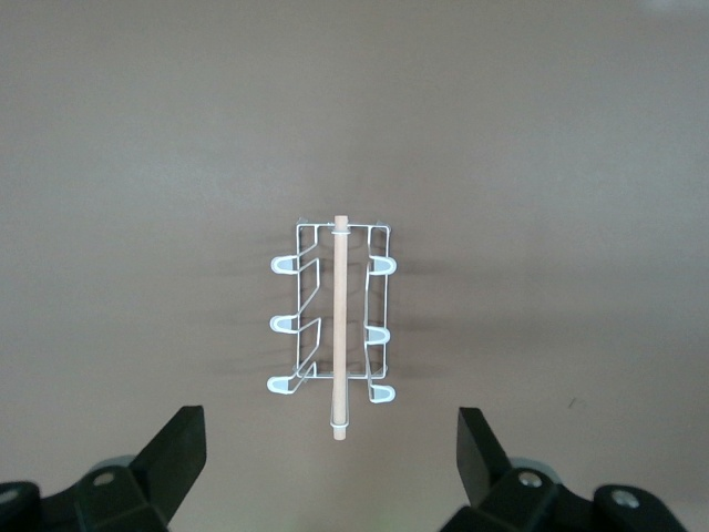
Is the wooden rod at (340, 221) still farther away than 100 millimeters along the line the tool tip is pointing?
Yes.
